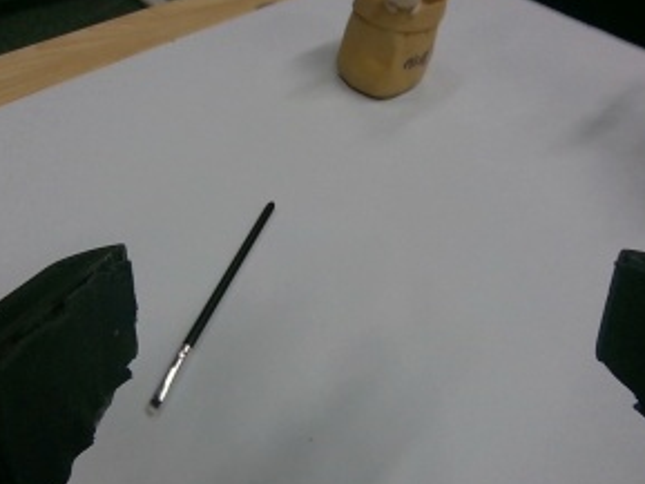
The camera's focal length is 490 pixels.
Operator: Do you think the thin brush at pixel (217, 299) or the spot at (184, 54) is closer to the camera?
Robot: The thin brush at pixel (217, 299).
Operator: what's the gap in depth from the spot at (126, 302) to the spot at (219, 478)
I need it in centimeters. Round it.
Robot: 13 centimeters.
Operator: Which object has the greater depth, the spot at (344, 141) or the spot at (440, 409)?
Robot: The spot at (344, 141).
Operator: Range to the spot at (21, 76) (centimeters)? Round it.
Robot: 41 centimeters.
Operator: What's the straight distance from the spot at (440, 409) over to the spot at (219, 478) (centimeters)? Round it.
Robot: 11 centimeters.
Operator: Work out how far the spot at (275, 284) is from the camera's viewpoint. I need it in centimeters. Round it.
Robot: 28 centimeters.
Operator: How long would a straight line from the thin brush at pixel (217, 299) to the spot at (344, 141) be (centimeters)? Round it.
Robot: 17 centimeters.
Operator: I'm wondering how far the spot at (126, 302) is from the spot at (275, 284). I need it in centimeters. Round it.
Robot: 20 centimeters.
